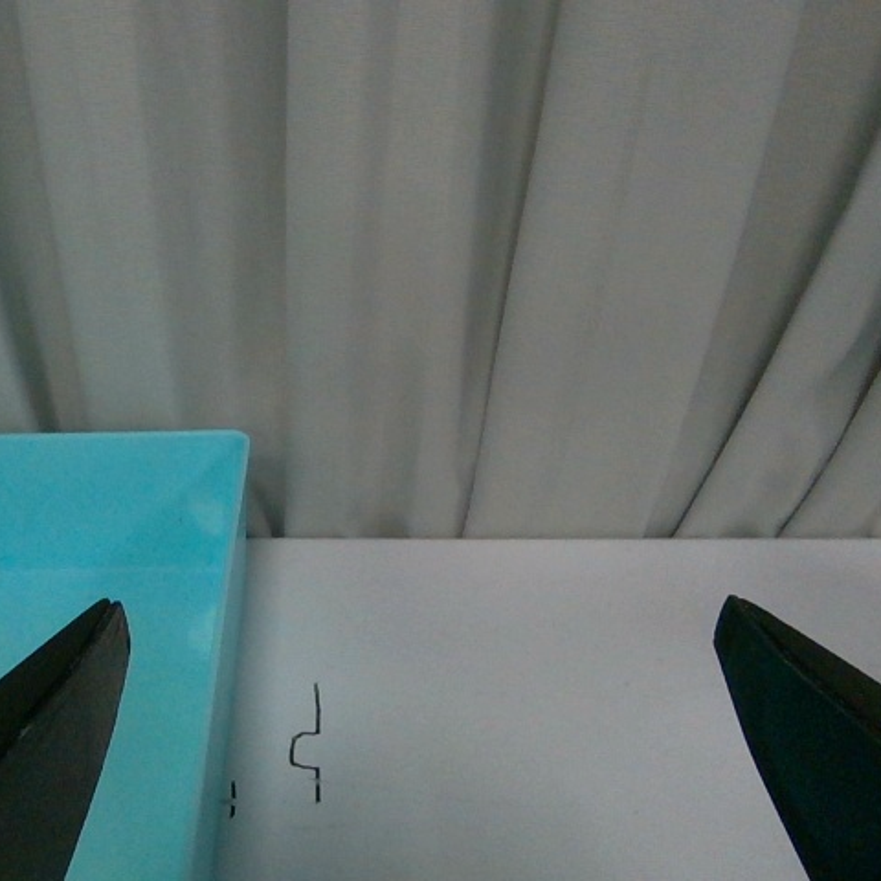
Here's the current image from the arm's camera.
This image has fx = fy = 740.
What distance along the pointing axis separates the jaws from the turquoise bin @ [35, 533]?
[a] 10.2 cm
[b] 17.5 cm
[c] 5.9 cm
[d] 30.0 cm
Answer:
[d]
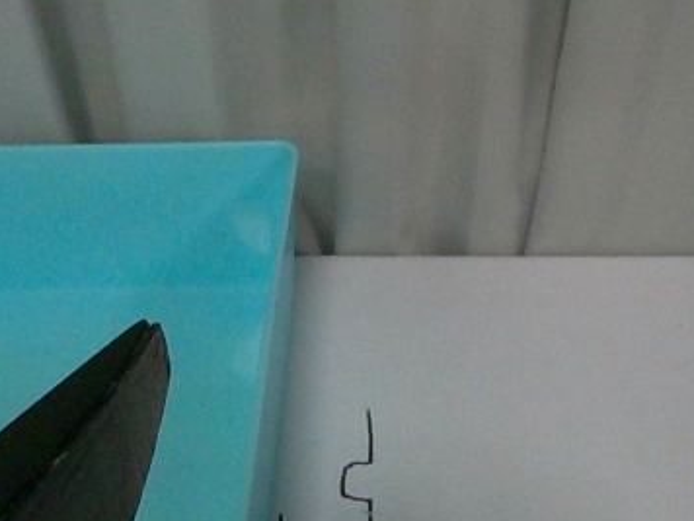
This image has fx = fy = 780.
What distance along the pointing axis separates the jaws from the thin black squiggle @ [363, 475]?
[a] 10.2 cm
[b] 31.2 cm
[c] 17.8 cm
Answer:
[c]
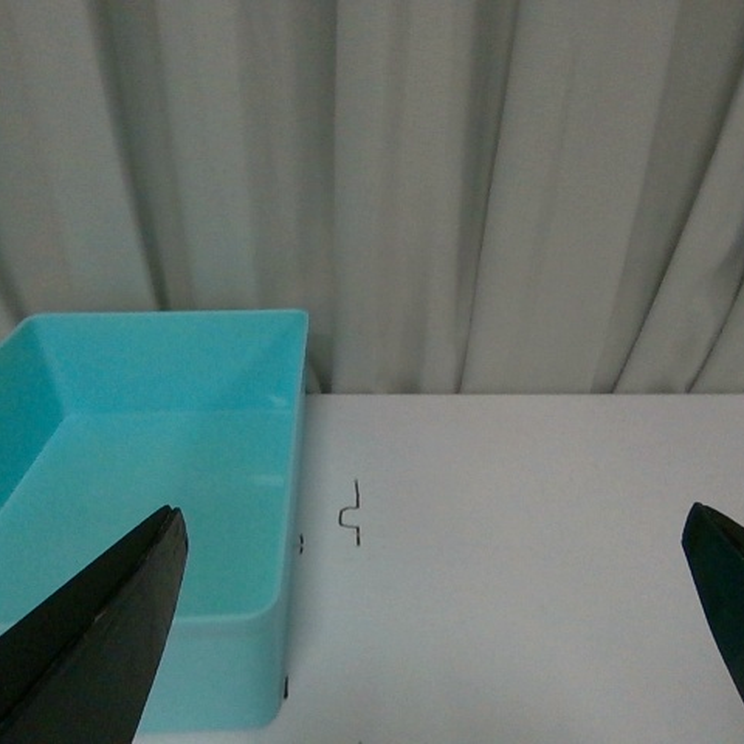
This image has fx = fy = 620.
What distance along the pointing axis separates the jaws from the turquoise bin @ [154, 320]?
[a] 18.7 cm
[b] 4.5 cm
[c] 9.2 cm
[d] 37.9 cm
Answer:
[d]
